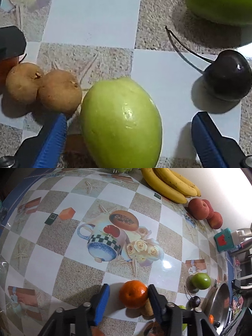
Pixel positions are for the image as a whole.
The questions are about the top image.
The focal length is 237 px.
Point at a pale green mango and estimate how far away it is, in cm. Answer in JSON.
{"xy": [122, 133], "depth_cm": 9.6}
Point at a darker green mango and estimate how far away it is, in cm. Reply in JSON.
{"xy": [232, 0], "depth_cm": 11.4}
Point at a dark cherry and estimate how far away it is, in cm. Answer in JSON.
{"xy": [228, 75], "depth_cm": 11.2}
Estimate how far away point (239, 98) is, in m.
0.114
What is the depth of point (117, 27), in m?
0.151
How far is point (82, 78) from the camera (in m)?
0.144
